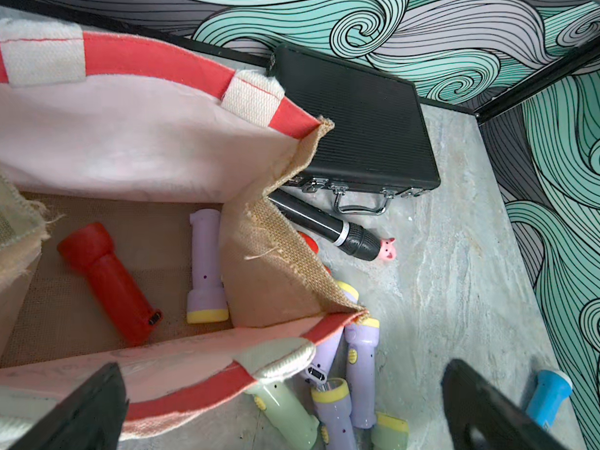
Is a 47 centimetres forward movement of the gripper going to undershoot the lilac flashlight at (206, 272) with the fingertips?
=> No
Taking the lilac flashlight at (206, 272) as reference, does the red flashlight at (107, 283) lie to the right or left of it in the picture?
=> left
